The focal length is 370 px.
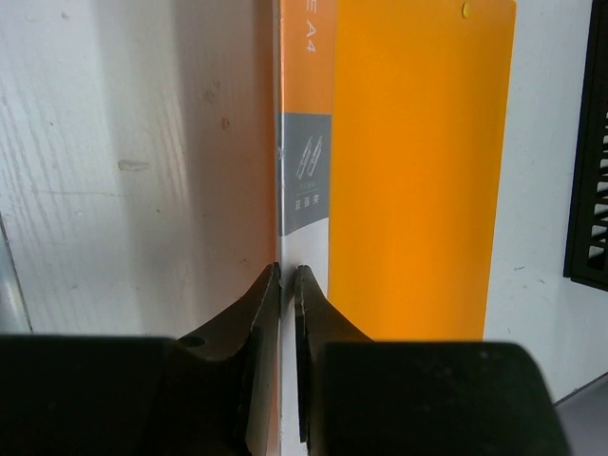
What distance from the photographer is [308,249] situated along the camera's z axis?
15.2 centimetres

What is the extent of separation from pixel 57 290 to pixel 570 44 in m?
0.41

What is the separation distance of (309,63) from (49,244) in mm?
143

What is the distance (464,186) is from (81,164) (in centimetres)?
23.4

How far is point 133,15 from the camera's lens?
0.17 metres

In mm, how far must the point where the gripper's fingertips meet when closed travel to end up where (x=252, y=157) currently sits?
85

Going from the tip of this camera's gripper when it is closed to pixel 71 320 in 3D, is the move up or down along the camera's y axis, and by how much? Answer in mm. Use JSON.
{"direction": "down", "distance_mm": 27}

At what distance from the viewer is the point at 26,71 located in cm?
15.5

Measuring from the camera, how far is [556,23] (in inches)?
11.57

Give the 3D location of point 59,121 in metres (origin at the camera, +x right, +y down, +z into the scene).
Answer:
(-0.109, -0.050, 0.164)

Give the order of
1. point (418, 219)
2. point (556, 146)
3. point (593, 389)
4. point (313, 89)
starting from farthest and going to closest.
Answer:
point (593, 389)
point (556, 146)
point (418, 219)
point (313, 89)

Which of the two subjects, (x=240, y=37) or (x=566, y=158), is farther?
(x=566, y=158)

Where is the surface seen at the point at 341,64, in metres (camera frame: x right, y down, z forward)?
(0.019, -0.087, 0.190)

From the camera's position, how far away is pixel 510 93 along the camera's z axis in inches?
11.30

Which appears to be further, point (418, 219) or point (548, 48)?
point (548, 48)

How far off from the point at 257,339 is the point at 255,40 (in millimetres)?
166

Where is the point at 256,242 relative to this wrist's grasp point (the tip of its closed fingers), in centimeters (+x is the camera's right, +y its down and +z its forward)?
(-2.2, -1.1, 6.9)

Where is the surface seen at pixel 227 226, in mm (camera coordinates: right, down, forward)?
(-43, -4, 208)

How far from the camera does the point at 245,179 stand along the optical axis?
207 millimetres

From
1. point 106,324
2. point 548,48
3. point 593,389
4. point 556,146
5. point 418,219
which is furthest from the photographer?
point 593,389

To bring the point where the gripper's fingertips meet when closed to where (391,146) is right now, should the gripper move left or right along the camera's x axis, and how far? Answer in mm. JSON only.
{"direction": "right", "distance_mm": 58}

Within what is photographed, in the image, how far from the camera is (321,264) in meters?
0.16

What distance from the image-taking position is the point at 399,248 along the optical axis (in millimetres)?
238

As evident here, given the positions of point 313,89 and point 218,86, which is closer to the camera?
point 313,89

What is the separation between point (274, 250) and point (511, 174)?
217 millimetres

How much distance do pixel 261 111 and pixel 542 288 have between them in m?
0.33

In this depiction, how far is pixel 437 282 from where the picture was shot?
0.26 metres
